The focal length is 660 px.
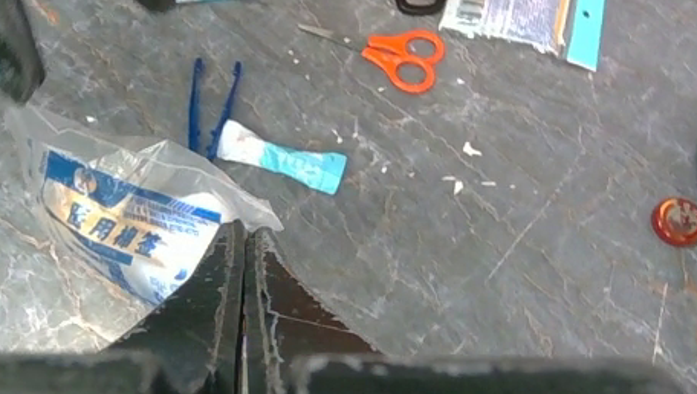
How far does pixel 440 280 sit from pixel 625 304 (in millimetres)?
95

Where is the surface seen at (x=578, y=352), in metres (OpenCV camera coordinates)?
(0.114, 0.078, 0.359)

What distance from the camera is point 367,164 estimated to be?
38.8 cm

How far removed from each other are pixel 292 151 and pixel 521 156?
0.132 m

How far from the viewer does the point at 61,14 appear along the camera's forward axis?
412 mm

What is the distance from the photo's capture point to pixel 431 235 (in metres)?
0.375

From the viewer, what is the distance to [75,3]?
1.366 feet

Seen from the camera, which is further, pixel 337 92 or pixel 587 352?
pixel 337 92

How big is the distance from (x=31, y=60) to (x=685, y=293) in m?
0.349

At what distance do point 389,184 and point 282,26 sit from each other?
12.6 centimetres

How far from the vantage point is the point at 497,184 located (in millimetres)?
390

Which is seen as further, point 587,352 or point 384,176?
point 384,176

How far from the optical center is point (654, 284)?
37.5 centimetres

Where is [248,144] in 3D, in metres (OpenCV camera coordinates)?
(-0.058, -0.031, 0.377)

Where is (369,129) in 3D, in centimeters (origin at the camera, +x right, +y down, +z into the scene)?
(1.1, -4.1, 39.7)

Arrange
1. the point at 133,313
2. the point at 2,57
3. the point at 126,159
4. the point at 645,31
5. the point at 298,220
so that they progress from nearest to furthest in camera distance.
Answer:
the point at 2,57
the point at 126,159
the point at 133,313
the point at 298,220
the point at 645,31

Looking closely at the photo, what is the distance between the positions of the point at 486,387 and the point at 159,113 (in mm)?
381

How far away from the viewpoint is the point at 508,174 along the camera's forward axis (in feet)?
1.289

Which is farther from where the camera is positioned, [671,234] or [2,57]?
[671,234]

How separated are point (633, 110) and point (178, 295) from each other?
37.5cm

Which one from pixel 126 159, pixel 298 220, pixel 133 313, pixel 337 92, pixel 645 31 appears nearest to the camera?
pixel 126 159

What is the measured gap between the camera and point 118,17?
1.360ft

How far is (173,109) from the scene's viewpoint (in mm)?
393
